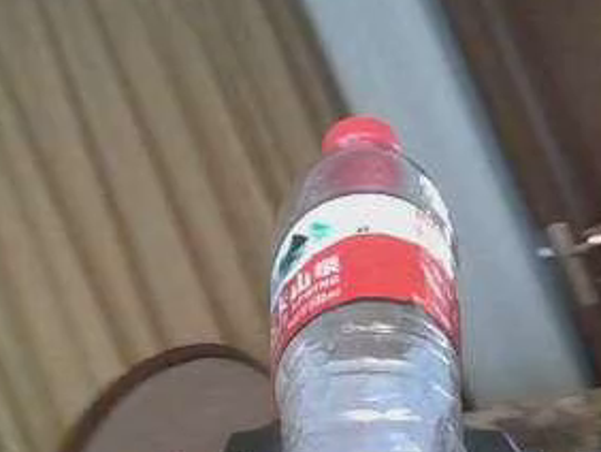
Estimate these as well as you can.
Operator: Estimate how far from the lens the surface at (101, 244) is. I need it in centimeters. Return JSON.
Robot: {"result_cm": 254.4}
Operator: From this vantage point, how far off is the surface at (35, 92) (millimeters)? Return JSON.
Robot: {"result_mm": 2579}
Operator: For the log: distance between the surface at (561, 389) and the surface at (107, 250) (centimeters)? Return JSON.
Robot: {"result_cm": 139.8}
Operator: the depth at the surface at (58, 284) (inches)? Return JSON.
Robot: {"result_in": 95.8}
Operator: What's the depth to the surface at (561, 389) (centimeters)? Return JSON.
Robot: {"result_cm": 236.5}
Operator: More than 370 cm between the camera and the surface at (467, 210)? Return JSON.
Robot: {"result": false}
